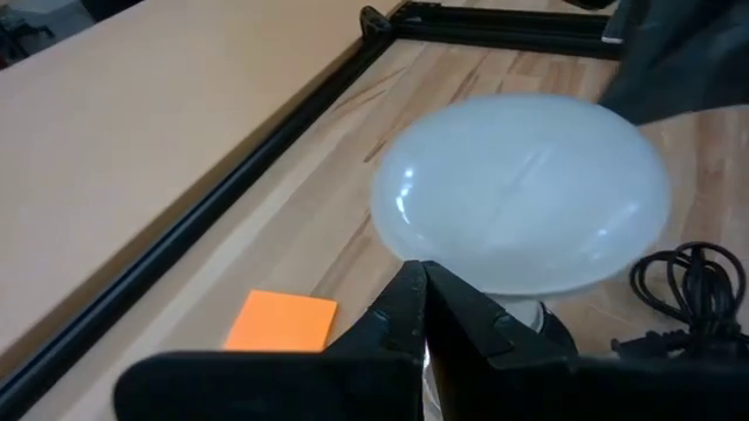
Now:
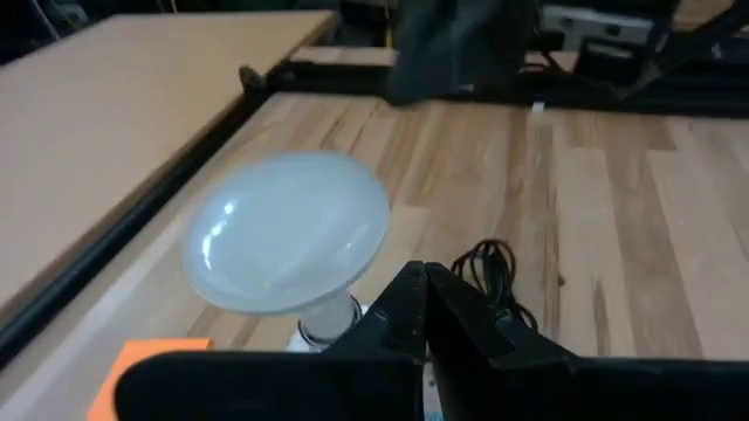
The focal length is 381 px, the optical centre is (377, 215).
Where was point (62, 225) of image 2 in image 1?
[185, 161]
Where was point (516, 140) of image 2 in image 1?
[708, 113]
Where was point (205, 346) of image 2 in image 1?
[333, 311]
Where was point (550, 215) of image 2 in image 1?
out of view
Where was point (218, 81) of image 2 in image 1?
[334, 23]
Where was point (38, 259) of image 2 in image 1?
[165, 192]
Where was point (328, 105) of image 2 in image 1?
[458, 56]
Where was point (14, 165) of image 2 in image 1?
[142, 98]
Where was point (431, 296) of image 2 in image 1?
on the gripper
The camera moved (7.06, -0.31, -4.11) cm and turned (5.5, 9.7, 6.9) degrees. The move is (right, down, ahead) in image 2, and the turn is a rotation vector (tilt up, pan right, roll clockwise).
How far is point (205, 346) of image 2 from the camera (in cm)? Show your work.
Same point in image 1: (333, 311)
Lens distortion: small
Without the rotation = (333, 311) rotated by (-5.5, -9.7, -6.9) degrees = (278, 364)
Parallax in x = 278 - 205 = 73 px
Pixels from centre = 278 - 377 = -99 px
Depth = (focal length * move right - pixels from centre * move ahead) / parallax = (381 * 7.06 - (-99) * (-4.11)) / 73 = (2689.86 - 406.89) / 73 = 2282.97 / 73 = 31.3 cm
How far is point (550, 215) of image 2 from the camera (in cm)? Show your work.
Same point in image 1: out of view, so can't triangulate
Depth: about 36.6 cm
